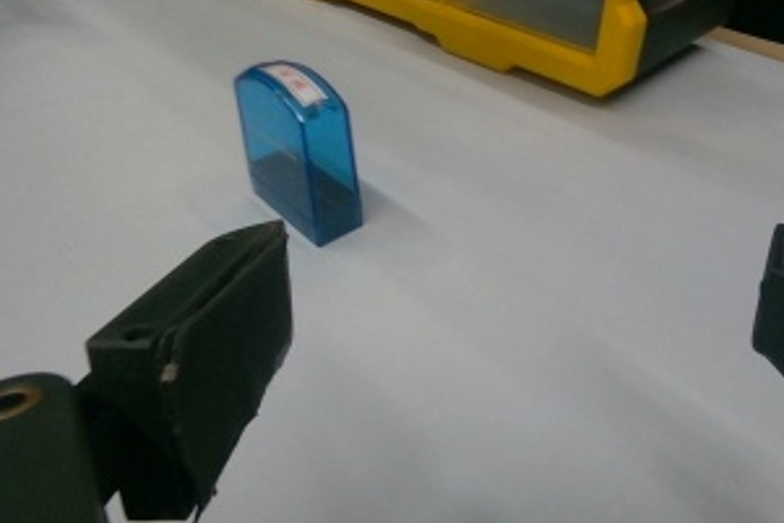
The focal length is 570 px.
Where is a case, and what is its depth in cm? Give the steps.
Location: (300, 152)
Edge pixels: (284, 61), (316, 244)
Size in the image = sqrt((316 - 284)^2 + (244 - 61)^2) = 186 px
Actual size: about 6.7 cm
Distance from the camera = focal length * actual size / size in the image = 570 * 6.7 / 186 = 20.5 cm
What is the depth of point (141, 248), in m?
0.211
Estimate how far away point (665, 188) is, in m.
0.254
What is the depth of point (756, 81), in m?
0.348
